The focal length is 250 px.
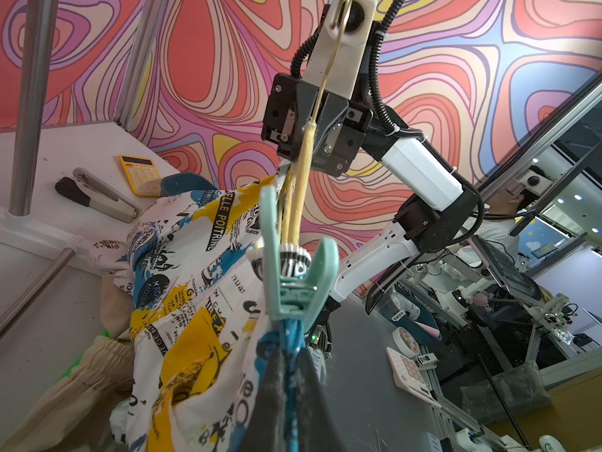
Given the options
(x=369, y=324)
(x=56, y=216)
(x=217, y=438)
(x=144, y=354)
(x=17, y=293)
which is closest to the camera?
(x=217, y=438)

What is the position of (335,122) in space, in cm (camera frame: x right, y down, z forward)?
(3.2, -9.1, 24.0)

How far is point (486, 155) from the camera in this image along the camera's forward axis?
711 mm

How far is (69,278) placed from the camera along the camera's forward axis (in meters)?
0.388

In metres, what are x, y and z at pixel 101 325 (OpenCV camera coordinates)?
(-0.310, 0.144, 0.374)

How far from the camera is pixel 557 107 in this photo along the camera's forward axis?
25.54 inches

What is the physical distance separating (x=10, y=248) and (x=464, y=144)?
98.2 centimetres

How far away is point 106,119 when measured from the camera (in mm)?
760

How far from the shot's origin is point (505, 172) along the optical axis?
697 millimetres

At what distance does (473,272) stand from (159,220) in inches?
36.63

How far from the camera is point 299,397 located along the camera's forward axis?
70 millimetres

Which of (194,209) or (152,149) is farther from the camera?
(152,149)

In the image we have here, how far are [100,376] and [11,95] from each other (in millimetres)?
645

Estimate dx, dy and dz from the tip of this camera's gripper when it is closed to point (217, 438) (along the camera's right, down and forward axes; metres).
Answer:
(-0.037, 0.052, 0.032)

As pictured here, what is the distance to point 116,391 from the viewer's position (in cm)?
25.7

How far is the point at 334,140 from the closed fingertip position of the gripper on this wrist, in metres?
0.216

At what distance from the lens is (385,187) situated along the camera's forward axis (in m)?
0.772

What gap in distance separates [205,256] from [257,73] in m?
0.612

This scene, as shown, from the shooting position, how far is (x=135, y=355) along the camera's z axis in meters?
0.249

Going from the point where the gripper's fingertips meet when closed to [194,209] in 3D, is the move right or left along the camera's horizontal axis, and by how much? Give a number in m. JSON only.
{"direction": "left", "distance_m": 0.132}

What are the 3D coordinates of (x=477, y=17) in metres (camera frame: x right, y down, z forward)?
(0.400, -0.445, 0.594)

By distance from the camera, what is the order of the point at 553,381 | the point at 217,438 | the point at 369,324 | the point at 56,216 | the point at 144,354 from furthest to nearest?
the point at 553,381
the point at 369,324
the point at 56,216
the point at 144,354
the point at 217,438

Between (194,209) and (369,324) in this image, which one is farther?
(369,324)

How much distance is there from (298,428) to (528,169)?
87.4 centimetres

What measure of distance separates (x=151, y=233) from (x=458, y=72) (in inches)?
29.77

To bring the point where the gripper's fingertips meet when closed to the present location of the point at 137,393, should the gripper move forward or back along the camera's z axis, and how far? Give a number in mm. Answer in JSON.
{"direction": "forward", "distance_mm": 136}
